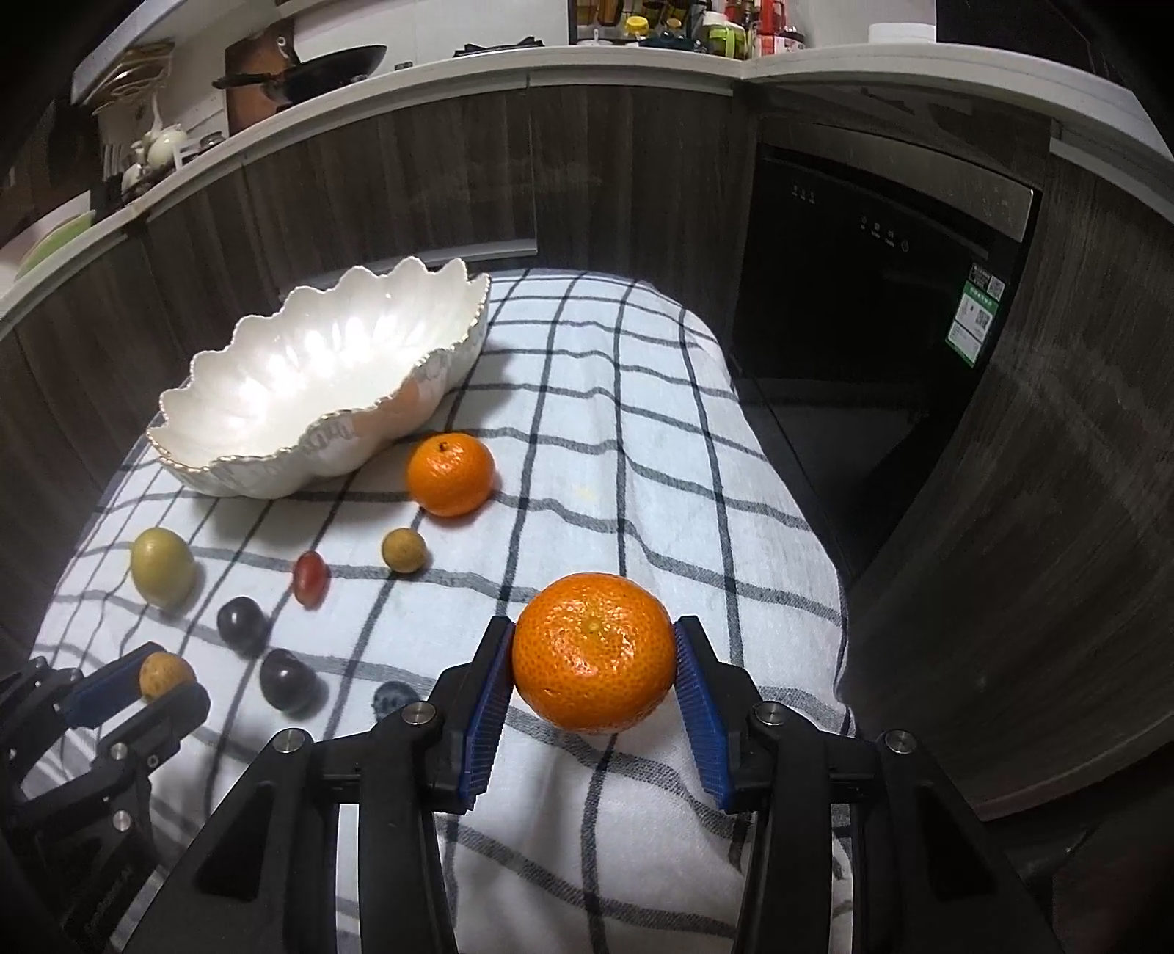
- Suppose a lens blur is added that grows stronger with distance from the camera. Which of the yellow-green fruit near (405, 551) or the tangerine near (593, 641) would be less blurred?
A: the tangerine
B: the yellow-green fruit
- A
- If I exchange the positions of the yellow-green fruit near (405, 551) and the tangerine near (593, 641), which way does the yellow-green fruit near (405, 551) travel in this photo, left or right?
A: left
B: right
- B
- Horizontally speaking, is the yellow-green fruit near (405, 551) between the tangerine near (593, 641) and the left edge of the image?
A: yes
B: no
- A
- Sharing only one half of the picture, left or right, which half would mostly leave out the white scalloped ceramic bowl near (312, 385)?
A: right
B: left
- A
